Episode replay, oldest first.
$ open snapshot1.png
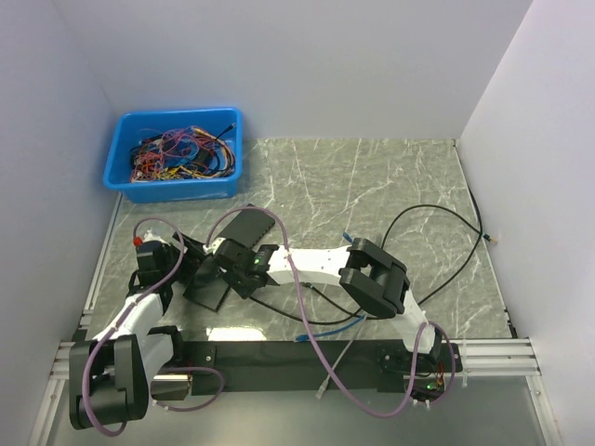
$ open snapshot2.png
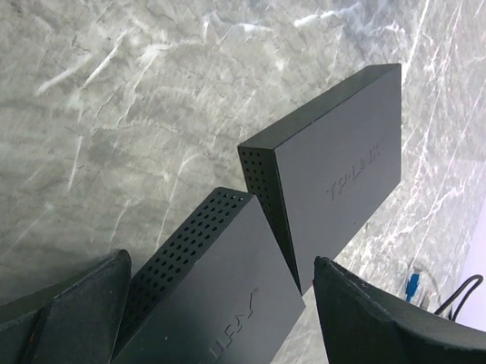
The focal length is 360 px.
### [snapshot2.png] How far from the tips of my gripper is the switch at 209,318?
1.1 inches

